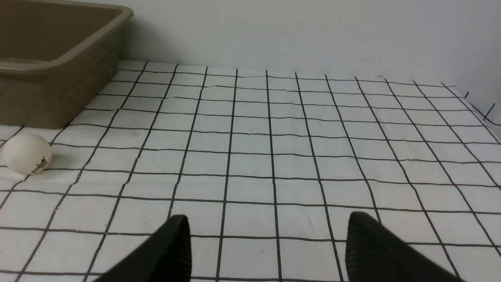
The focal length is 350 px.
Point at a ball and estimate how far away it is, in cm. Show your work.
Pixel: (26, 154)
Edge pixels: (11, 137), (38, 172)
Span in the image = √((38 − 11)² + (172 − 137)²) = 44 px
Real span ≈ 3.8 cm
Depth = focal length × real span ÷ span in the image = 350 × 3.8 ÷ 44 = 30.2 cm
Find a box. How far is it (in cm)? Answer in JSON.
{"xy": [58, 90], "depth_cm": 35.9}
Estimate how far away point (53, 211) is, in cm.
30.1
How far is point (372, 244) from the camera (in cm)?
9.3
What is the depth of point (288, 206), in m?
0.335
